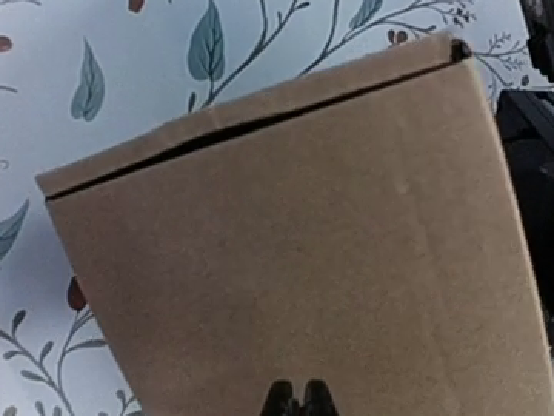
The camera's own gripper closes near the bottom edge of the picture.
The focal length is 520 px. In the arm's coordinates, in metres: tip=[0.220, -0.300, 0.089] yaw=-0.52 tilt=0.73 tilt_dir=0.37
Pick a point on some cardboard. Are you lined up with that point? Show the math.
Cardboard: pixel (320, 225)
Where the gripper would land, going straight down: (171, 313)
Offset right in the image ~ 0.000 m
Offset up in the image ~ 0.037 m
Image right, in the arm's axes = (cos(yaw), sin(yaw)) = (cos(-0.52), sin(-0.52)) = (0.868, -0.497)
Image up, in the arm's axes = (-sin(yaw), cos(yaw)) = (0.497, 0.868)
Move = offset right * image right + offset up * image up = 0.000 * (0.868, -0.497) + 0.037 * (0.497, 0.868) = (0.018, 0.032) m
Target = tip + move = (0.220, -0.300) + (0.018, 0.032) = (0.238, -0.268) m
Distance to move = sqrt(0.018**2 + 0.032**2) = 0.037 m
Lined up (within 0.02 m)? 0.037 >= 0.02, so no
